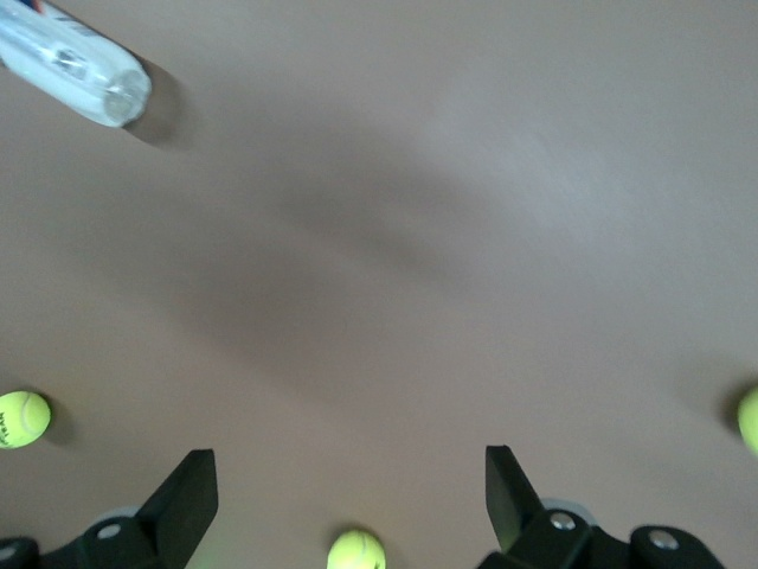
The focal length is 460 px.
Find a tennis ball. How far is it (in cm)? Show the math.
Location: (25, 411)
Edge pixels: (25, 391), (25, 445)
Span in pixels = 445 − 391 = 54 px
Actual span ≈ 6.6 cm
Distance from the camera = focal length × actual span / span in pixels = 460 × 6.6 / 54 = 56.2 cm
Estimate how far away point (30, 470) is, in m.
0.65
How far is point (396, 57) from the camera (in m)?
0.42
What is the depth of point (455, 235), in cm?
44.7
